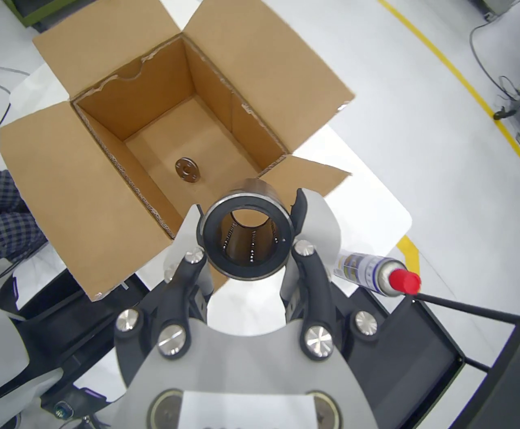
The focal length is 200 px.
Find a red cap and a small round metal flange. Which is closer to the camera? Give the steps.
Red cap: at (405, 282), depth ~ 27.1 cm
Small round metal flange: at (187, 170), depth ~ 43.6 cm
Comparison: 27.1 < 43.6
Closer to the camera: red cap
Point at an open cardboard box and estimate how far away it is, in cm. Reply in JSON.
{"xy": [46, 163], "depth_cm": 26.5}
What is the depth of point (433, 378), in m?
0.631
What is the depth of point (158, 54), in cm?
33.8
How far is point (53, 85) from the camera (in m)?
0.462
